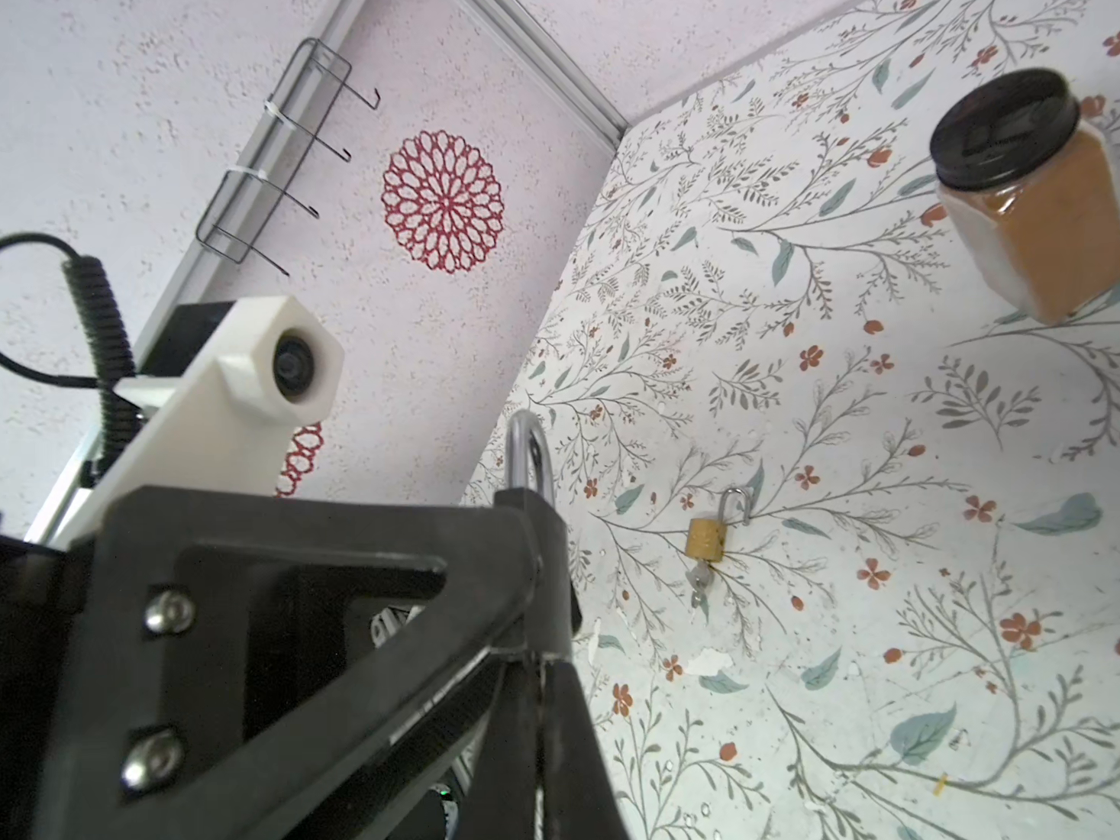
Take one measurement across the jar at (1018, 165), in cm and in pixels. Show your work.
Actual size ~ 10.7 cm
Endpoints: (975, 89), (1094, 297)
Size in the image = sqrt((1094 - 975)**2 + (297 - 89)**2) = 240 px
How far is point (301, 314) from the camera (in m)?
0.16
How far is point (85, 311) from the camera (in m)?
0.16
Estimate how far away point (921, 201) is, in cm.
32.6
